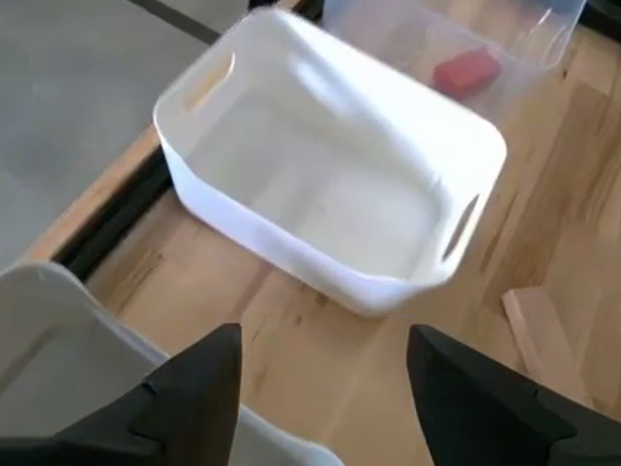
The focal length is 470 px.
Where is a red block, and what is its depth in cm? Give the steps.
Pixel: (466, 73)
Edges: (458, 56), (475, 93)
Apparent span = sqrt((475 - 458)**2 + (93 - 56)**2) = 41 px
Physical span ~ 3.4 cm
Distance = focal length * physical span / apparent span = 470 * 3.4 / 41 = 39.0 cm
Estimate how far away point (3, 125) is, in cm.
133.9
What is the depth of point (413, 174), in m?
0.368
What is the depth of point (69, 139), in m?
1.352
